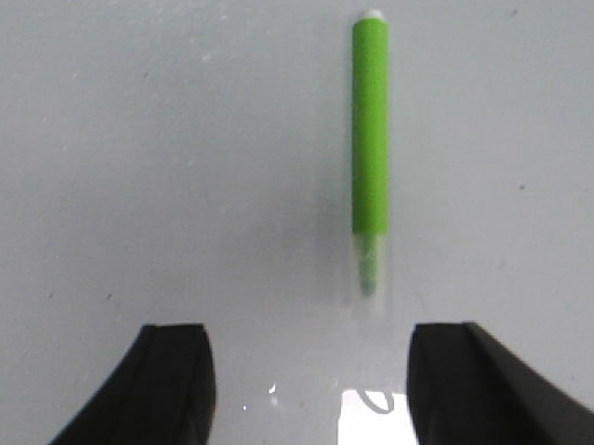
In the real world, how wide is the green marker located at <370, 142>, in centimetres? 1.7
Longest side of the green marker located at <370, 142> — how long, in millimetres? 131
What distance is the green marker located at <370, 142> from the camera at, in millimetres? 258
